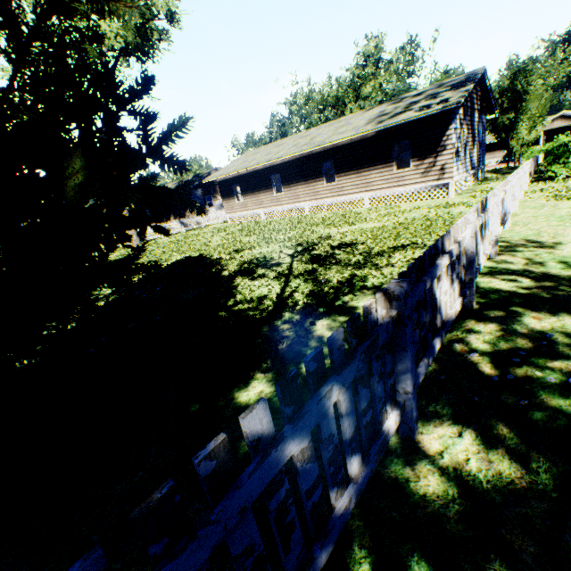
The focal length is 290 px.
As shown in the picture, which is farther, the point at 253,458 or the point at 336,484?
the point at 336,484

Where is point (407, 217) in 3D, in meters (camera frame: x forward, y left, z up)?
(12.83, -5.47, 3.07)

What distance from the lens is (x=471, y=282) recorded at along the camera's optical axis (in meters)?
4.12

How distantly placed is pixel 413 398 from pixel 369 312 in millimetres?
1051

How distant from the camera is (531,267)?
208 inches

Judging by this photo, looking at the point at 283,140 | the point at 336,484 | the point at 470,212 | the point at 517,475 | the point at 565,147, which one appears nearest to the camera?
the point at 336,484

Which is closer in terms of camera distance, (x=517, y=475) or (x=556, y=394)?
(x=517, y=475)

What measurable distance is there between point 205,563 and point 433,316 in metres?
2.78

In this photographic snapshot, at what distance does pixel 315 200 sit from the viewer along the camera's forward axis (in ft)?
70.2

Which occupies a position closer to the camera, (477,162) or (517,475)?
(517,475)

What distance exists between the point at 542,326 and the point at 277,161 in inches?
854

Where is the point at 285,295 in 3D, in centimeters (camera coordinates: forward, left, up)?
(635, 1, -23)

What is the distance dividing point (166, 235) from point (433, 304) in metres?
2.67

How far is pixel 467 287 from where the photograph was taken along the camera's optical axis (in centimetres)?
407

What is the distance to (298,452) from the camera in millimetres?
1350

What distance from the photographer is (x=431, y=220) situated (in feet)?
36.5

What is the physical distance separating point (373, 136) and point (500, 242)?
1287cm

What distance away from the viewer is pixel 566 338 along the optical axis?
3277 millimetres

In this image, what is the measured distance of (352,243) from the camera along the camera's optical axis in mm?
10148

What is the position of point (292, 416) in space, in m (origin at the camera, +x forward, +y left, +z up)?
(1.29, -0.03, -0.59)

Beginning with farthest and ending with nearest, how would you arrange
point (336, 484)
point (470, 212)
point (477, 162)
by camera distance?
point (477, 162)
point (470, 212)
point (336, 484)

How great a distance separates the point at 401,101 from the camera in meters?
18.5

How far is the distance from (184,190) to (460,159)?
19.0m
